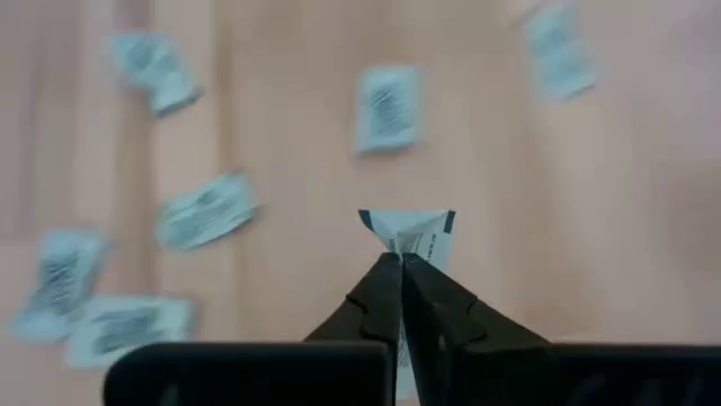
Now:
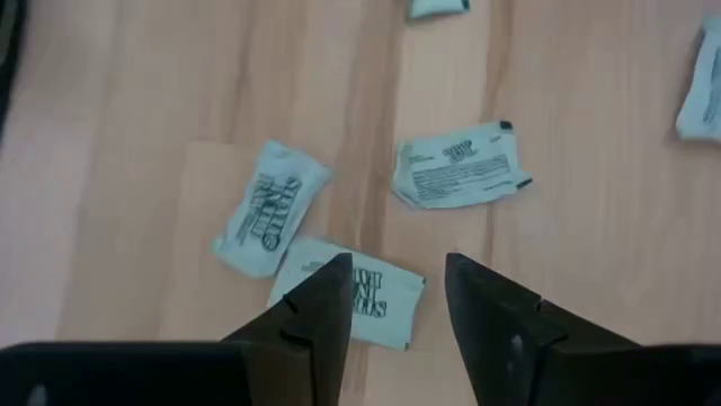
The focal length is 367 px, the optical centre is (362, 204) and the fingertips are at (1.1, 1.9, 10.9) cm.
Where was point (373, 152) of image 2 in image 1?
[140, 218]
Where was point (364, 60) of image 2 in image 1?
[126, 149]
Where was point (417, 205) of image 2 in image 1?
[182, 247]
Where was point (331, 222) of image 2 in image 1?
[116, 278]
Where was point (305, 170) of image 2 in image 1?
[85, 243]
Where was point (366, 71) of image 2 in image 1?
[129, 157]
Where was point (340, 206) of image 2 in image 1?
[121, 265]
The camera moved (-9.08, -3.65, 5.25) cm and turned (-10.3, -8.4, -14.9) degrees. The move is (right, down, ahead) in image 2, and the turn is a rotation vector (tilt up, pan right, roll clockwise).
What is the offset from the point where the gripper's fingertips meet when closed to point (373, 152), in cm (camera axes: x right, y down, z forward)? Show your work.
Same point in image 1: (140, 218)
Lens distortion: small
With the camera's turn undone = (140, 218) rotated by (10.3, 8.4, 14.9) degrees = (215, 105)
Parallax in x = 215 - 373 = -158 px
Pixels from centre = 215 - 362 = -147 px
Depth = (focal length * move right - pixels from centre * move ahead) / parallax = (367 * (-9.08) - (-147) * 5.25) / (-158) = (-3332.36 - (-771.75)) / (-158) = -2560.61 / (-158) = 16.2 cm
Right of the camera = (x - centre x) * depth / focal length = (373 - 362) * 16.2 / 367 = 0.5 cm
Down from the camera = (y - centre y) * depth / focal length = (152 - 204) * 16.2 / 367 = -2.3 cm
Offset = (right, down, depth) - fingertips = (0.5, -2.3, 16.2) - (1.1, 1.9, 10.9) = (-0.6, -4.2, 5.3) cm
Between the fingers? no
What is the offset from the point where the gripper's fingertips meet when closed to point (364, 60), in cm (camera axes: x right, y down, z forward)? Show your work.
Same point in image 1: (126, 149)
Lens distortion: small
With the camera's turn undone = (126, 149) rotated by (10.3, 8.4, 14.9) degrees = (214, 34)
Parallax in x = 214 - 364 = -150 px
Pixels from centre = 214 - 362 = -148 px
Depth = (focal length * move right - pixels from centre * move ahead) / parallax = (367 * (-9.08) - (-148) * 5.25) / (-150) = (-3332.36 - (-777)) / (-150) = -2555.36 / (-150) = 17.0 cm
Right of the camera = (x - centre x) * depth / focal length = (364 - 362) * 17.0 / 367 = 0.1 cm
Down from the camera = (y - centre y) * depth / focal length = (60 - 204) * 17.0 / 367 = -6.7 cm
Offset = (right, down, depth) - fingertips = (0.1, -6.7, 17.0) - (1.1, 1.9, 10.9) = (-1.0, -8.6, 6.1) cm
Between the fingers? no
